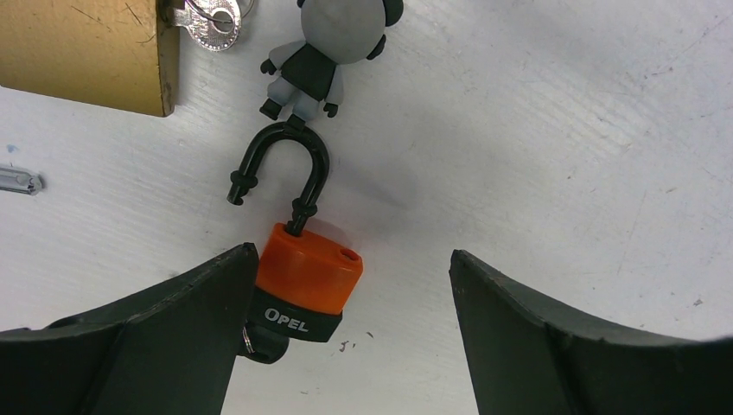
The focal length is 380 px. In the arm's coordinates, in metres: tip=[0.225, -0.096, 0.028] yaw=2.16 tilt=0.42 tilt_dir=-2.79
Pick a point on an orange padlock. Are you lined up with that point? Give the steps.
Orange padlock: pixel (307, 278)
Going straight down, the gripper lands at: (348, 228)
Error right in the picture: about -0.019 m
Error up in the picture: about -0.010 m
Picture right, in the arm's axes = (cos(yaw), sin(yaw)) = (cos(2.16), sin(2.16)) = (-0.556, 0.831)
Picture up, in the arm's axes = (-sin(yaw), cos(yaw)) = (-0.831, -0.556)
Move = error right * picture right + error up * picture up = -0.019 * (-0.556, 0.831) + (-0.010) * (-0.831, -0.556) = (0.019, -0.010) m
New position = tip + move = (0.225, -0.096) + (0.019, -0.010) = (0.244, -0.106) m
Length of the move = sqrt(0.019^2 + (-0.010)^2) = 0.021 m
Lined up (within 0.02 m)? 0.021 >= 0.02, so no
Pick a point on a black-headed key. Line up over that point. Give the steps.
Black-headed key: pixel (264, 347)
Going straight down, the gripper lands at: (348, 228)
Error right in the picture: about -0.042 m
Error up in the picture: about -0.052 m
Picture right, in the arm's axes = (cos(yaw), sin(yaw)) = (cos(2.16), sin(2.16)) = (-0.556, 0.831)
Picture up, in the arm's axes = (-sin(yaw), cos(yaw)) = (-0.831, -0.556)
Move = error right * picture right + error up * picture up = -0.042 * (-0.556, 0.831) + (-0.052) * (-0.831, -0.556) = (0.067, -0.006) m
New position = tip + move = (0.225, -0.096) + (0.067, -0.006) = (0.292, -0.102) m
Length of the move = sqrt(0.067^2 + (-0.006)^2) = 0.067 m
Already lined up (within 0.02 m)? 0.067 >= 0.02, so no
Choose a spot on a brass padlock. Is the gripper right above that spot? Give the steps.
Brass padlock: pixel (86, 52)
Going straight down, the gripper lands at: (348, 228)
Error right in the picture: about -0.078 m
Error up in the picture: about 0.075 m
Picture right, in the arm's axes = (cos(yaw), sin(yaw)) = (cos(2.16), sin(2.16)) = (-0.556, 0.831)
Picture up, in the arm's axes = (-sin(yaw), cos(yaw)) = (-0.831, -0.556)
Move = error right * picture right + error up * picture up = -0.078 * (-0.556, 0.831) + 0.075 * (-0.831, -0.556) = (-0.019, -0.107) m
New position = tip + move = (0.225, -0.096) + (-0.019, -0.107) = (0.206, -0.203) m
Length of the move = sqrt((-0.019)^2 + (-0.107)^2) = 0.109 m
Lined up (within 0.02 m)? 0.109 >= 0.02, so no
